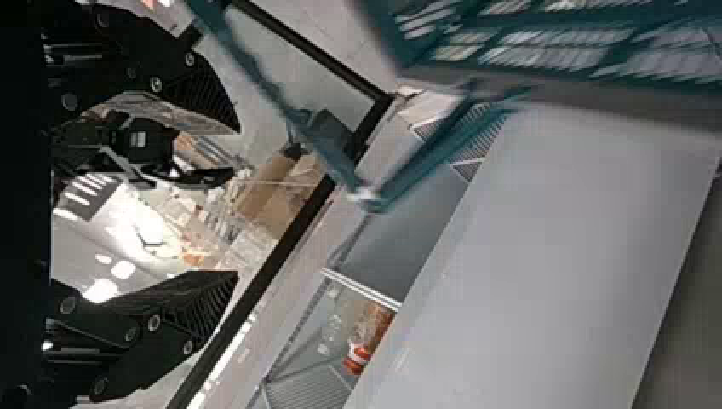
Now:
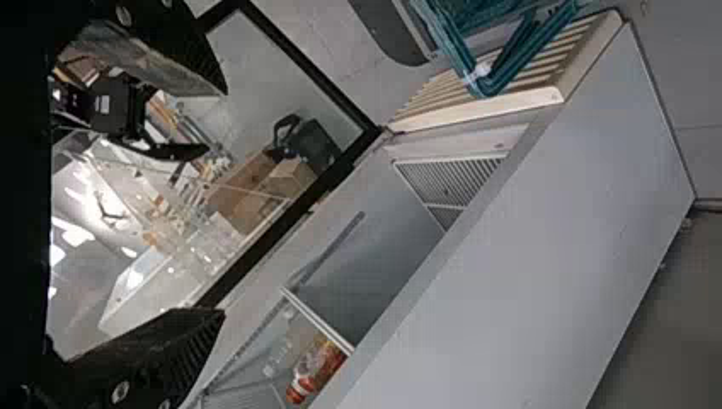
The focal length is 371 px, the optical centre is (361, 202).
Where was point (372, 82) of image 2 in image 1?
[374, 56]
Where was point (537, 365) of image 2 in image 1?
[597, 292]
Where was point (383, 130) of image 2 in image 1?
[395, 96]
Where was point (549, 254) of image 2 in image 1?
[590, 175]
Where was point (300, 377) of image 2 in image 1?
[355, 347]
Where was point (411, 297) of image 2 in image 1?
[453, 237]
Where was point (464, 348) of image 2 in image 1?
[517, 282]
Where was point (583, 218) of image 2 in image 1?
[621, 134]
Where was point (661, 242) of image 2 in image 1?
[713, 149]
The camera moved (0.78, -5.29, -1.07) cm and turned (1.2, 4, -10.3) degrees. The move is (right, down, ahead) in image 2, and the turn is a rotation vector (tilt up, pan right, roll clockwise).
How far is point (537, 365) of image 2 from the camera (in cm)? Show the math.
Match in image 1: (597, 292)
Lens distortion: small
Without the rotation = (597, 292) rotated by (-1.2, -4, 10.3) degrees = (544, 334)
Shift in y = 334 - 365 = -31 px
Pixels from centre = 334 - 202 = 132 px
Depth = (focal length * move down - pixels from centre * move ahead) / shift = (371 * (-5.29) - 132 * (-1.07)) / (-31) = (-1962.59 - (-141.24)) / (-31) = -1821.35 / (-31) = 58.8 cm
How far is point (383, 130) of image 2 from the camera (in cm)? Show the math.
Match in image 1: (395, 96)
Lens distortion: small
Without the rotation = (395, 96) rotated by (-1.2, -4, 10.3) degrees = (387, 110)
Shift in y = 110 - 130 = -20 px
Pixels from centre = 110 - 202 = -92 px
Depth = (focal length * move down - pixels from centre * move ahead) / shift = (371 * (-5.29) - (-92) * (-1.07)) / (-20) = (-1962.59 - 98.44) / (-20) = -2061.03 / (-20) = 103.1 cm
